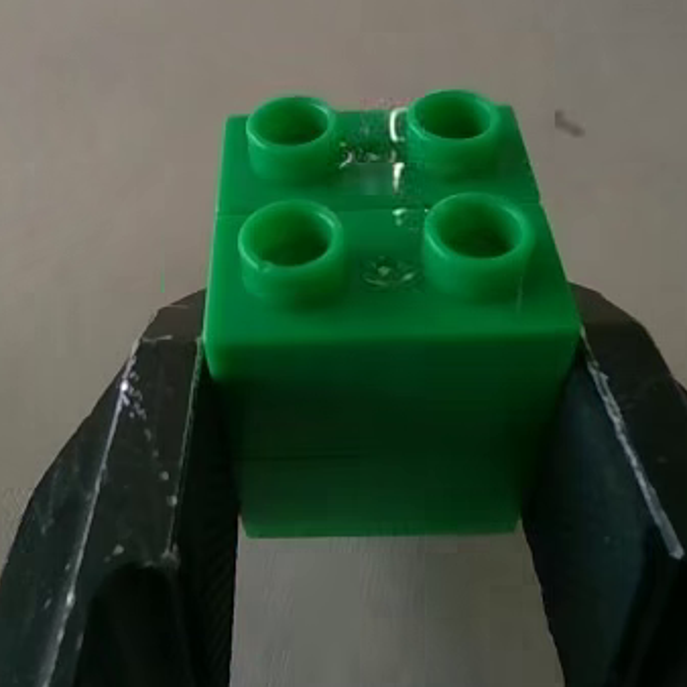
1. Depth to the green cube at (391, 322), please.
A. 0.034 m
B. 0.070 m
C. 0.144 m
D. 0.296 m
B. 0.070 m
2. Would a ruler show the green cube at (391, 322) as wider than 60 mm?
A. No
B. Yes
A. No
